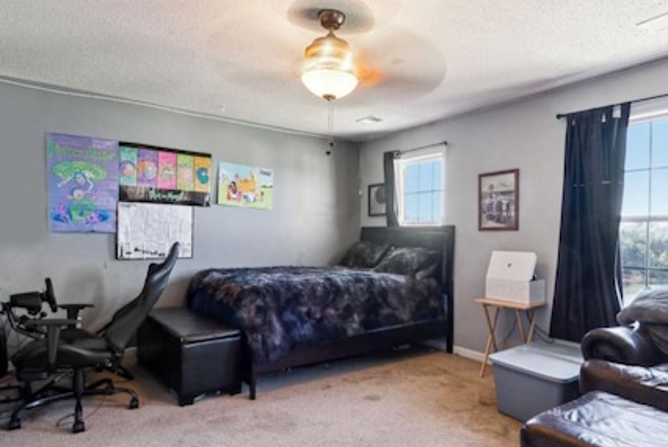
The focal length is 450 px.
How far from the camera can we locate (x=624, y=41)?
2700mm

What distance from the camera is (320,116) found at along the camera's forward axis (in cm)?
479

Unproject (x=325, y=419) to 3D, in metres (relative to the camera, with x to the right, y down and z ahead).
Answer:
(-0.04, 1.28, 2.98)

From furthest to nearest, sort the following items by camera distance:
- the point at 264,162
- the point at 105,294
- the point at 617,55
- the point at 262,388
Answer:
the point at 264,162
the point at 105,294
the point at 262,388
the point at 617,55

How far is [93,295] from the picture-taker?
4.33 metres

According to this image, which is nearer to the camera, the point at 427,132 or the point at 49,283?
the point at 49,283

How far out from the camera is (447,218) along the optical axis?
185 inches

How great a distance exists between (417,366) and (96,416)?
8.25 ft

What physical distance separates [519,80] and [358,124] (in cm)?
199

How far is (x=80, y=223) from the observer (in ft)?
14.0

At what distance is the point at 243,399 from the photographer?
3375mm

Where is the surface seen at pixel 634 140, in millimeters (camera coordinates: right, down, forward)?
(2283, -630, 3228)

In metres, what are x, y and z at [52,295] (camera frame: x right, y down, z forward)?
(-2.15, 0.56, 3.73)

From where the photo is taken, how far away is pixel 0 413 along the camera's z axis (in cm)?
315

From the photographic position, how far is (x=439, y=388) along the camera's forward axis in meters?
3.50

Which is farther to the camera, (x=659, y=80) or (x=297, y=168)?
(x=297, y=168)

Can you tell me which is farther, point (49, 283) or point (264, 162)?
point (264, 162)

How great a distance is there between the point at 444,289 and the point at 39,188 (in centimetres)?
379

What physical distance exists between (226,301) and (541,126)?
301cm

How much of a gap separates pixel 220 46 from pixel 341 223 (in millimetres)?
3119

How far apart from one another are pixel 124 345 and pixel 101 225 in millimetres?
1653

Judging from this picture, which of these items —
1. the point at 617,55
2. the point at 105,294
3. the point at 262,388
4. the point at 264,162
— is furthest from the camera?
the point at 264,162

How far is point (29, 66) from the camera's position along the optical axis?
364cm
